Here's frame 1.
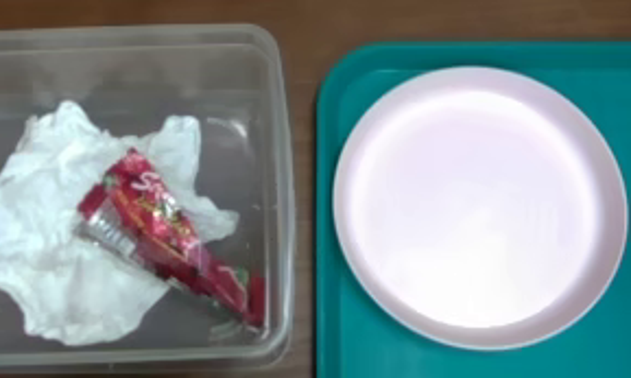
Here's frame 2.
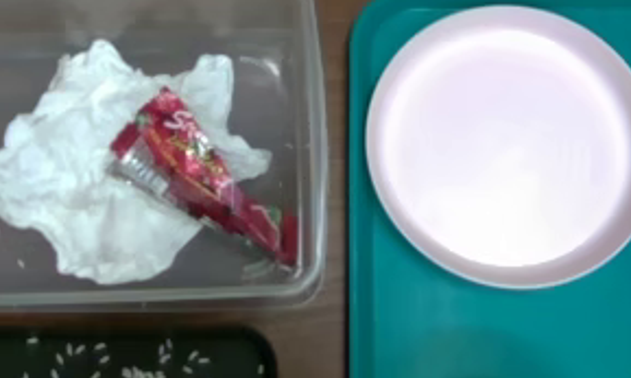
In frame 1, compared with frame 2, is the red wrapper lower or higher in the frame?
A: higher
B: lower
B
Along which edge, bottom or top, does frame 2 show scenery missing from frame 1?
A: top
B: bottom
B
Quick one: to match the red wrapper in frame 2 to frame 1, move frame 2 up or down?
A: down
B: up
A
